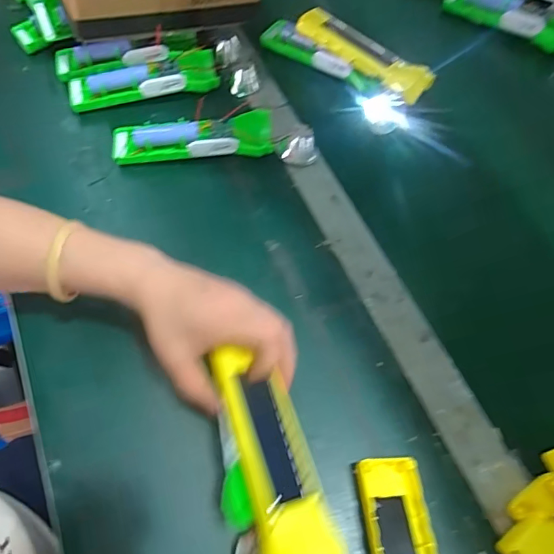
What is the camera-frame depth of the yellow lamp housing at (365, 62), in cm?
52.0
